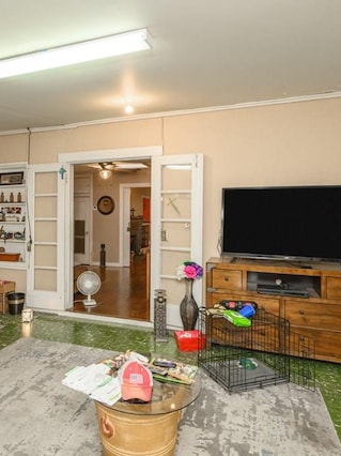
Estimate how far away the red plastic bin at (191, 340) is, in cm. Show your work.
Opposite edges: (174, 340), (205, 340)
Physical span ≈ 31.5 cm
Span in pixels = 205 - 174 = 31 px
Focal length ≈ 350 px
Distance from the camera = focal length · physical span / span in pixels = 350 · 31.5 / 31 = 355.6 cm
